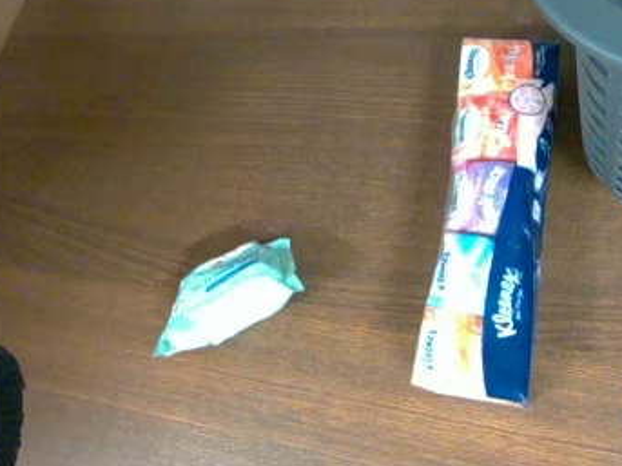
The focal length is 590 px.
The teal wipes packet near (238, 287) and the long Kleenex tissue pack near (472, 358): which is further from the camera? The teal wipes packet
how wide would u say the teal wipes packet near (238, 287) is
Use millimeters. 62 millimeters
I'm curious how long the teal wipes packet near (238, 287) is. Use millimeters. 108 millimeters
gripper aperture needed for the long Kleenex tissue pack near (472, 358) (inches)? 2.7 inches
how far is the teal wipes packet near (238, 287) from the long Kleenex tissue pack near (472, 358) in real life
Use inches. 7.2 inches
